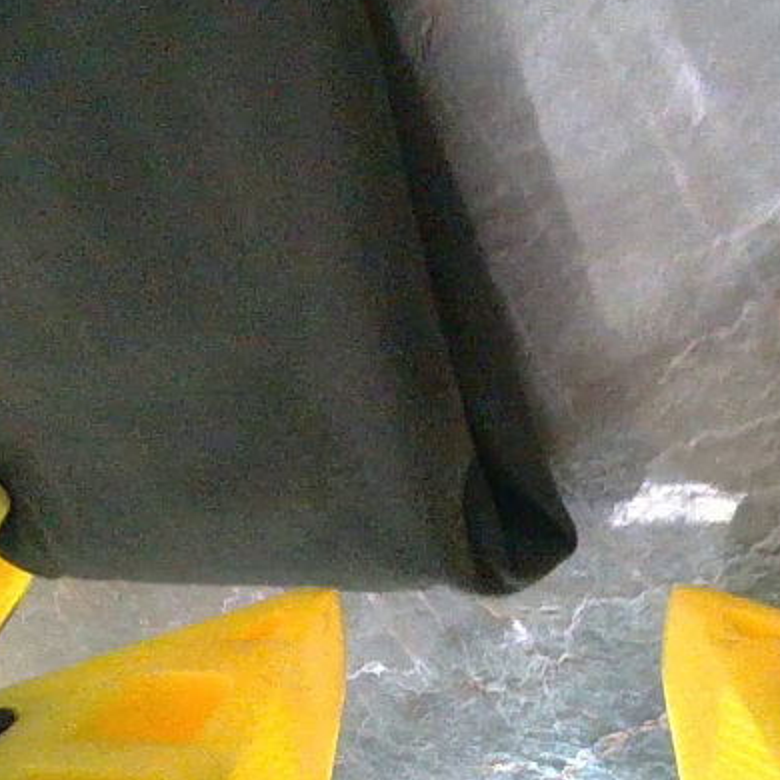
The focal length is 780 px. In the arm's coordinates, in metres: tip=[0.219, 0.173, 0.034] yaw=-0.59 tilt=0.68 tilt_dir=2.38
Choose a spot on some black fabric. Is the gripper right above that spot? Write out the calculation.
Black fabric: pixel (139, 251)
Spot straight below the gripper: (592, 546)
Offset right in the image: about -0.077 m
Offset up in the image: about 0.035 m
Image right, in the arm's axes = (cos(yaw), sin(yaw)) = (cos(-0.59), sin(-0.59)) = (0.831, -0.556)
Image up, in the arm's axes = (-sin(yaw), cos(yaw)) = (0.556, 0.831)
Move = offset right * image right + offset up * image up = -0.077 * (0.831, -0.556) + 0.035 * (0.556, 0.831) = (-0.045, 0.072) m
Goal = tip + move = (0.219, 0.173) + (-0.045, 0.072) = (0.174, 0.245) m
Length of the move = sqrt((-0.045)^2 + 0.072^2) = 0.085 m
Lined up (within 0.02 m)? 0.085 >= 0.02, so no
